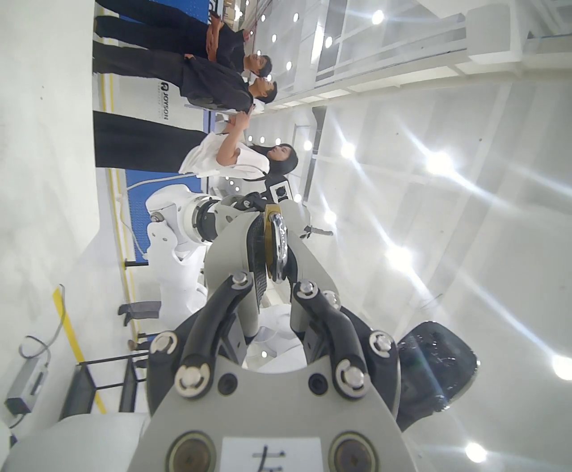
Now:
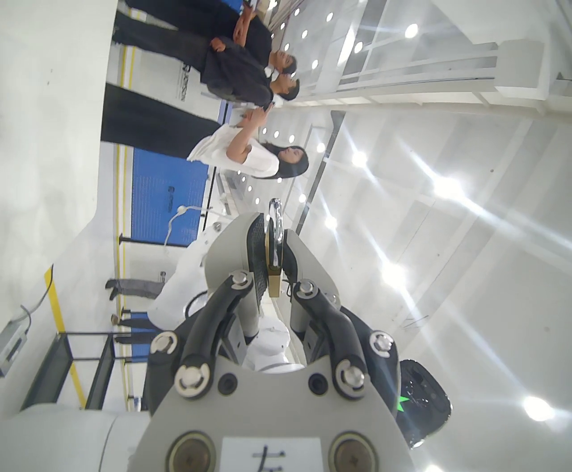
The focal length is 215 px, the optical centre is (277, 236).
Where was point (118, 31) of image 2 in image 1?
[94, 59]
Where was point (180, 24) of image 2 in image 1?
[152, 44]
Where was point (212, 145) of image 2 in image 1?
[201, 155]
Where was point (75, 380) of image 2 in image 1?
[101, 408]
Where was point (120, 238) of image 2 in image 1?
[126, 263]
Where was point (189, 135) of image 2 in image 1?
[178, 148]
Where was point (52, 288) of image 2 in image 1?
[66, 321]
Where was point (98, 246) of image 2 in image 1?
[104, 273]
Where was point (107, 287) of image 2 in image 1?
[120, 313]
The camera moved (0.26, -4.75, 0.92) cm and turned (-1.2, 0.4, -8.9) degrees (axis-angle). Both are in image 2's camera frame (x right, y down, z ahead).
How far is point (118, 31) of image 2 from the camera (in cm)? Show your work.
Match in image 1: (94, 59)
Lens distortion: too large to triangulate
Estimated depth ≈ 138.7 cm
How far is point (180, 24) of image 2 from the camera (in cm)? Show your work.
Match in image 1: (152, 44)
Lens distortion: too large to triangulate
Estimated depth ≈ 150.9 cm
